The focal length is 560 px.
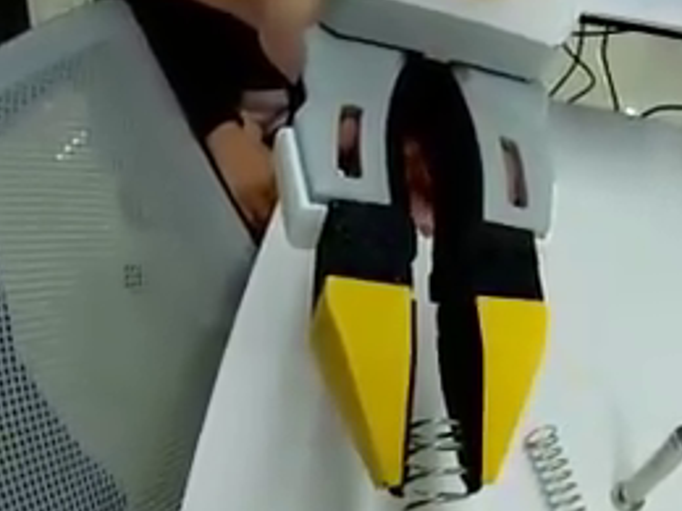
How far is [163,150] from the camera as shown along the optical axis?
28.1cm

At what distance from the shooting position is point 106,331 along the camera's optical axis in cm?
23.5

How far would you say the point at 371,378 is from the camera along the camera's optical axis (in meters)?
0.13

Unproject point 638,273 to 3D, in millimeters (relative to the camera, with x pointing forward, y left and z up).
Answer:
(332, -197, -10)

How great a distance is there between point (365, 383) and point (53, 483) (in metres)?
0.16

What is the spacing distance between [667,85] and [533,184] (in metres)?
3.02

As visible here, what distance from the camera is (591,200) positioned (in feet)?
1.30

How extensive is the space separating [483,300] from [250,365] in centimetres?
16.7

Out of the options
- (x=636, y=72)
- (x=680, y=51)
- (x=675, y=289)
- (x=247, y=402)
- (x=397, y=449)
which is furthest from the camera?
(x=680, y=51)

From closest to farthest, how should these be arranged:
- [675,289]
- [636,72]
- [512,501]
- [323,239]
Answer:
[323,239]
[512,501]
[675,289]
[636,72]

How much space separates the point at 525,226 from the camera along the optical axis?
151 millimetres

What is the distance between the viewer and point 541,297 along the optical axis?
0.469 feet

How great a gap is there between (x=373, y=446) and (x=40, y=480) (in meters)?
0.15

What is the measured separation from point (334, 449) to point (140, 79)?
8.09 inches

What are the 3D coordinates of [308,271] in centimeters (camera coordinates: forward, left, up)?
(33.0, 2.0, -0.9)

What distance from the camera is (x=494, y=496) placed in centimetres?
22.0

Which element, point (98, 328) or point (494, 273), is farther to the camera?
point (98, 328)

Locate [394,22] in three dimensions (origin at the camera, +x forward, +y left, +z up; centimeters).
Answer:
(14.8, -1.4, 6.7)

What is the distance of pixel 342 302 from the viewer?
0.431 ft

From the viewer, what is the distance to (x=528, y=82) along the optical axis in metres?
0.17

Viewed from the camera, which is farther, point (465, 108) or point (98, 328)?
point (98, 328)

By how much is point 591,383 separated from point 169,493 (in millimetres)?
223

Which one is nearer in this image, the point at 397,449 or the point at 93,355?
the point at 397,449
